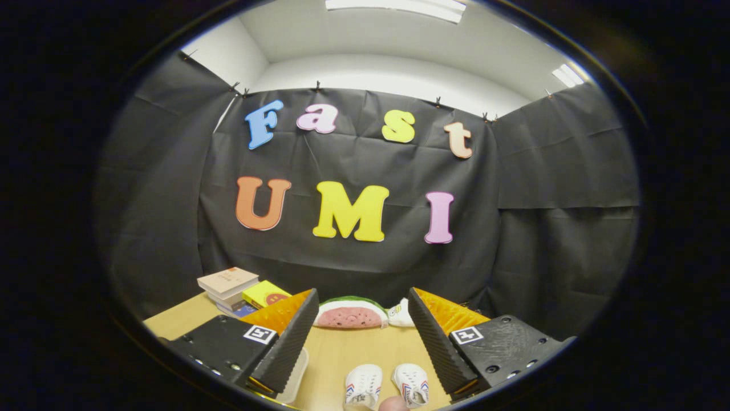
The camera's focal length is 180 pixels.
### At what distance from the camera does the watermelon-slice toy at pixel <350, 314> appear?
Around 55.0cm.

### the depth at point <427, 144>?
Approximately 97.6cm.

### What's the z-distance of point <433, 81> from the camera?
It's about 102.4cm away.

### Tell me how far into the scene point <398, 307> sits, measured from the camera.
61.9cm, roughly.

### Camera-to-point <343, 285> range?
That's 84.5cm.

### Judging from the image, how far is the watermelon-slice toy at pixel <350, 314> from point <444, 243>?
Somewhere around 63.6cm.

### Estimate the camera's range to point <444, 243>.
Its depth is about 92.0cm.

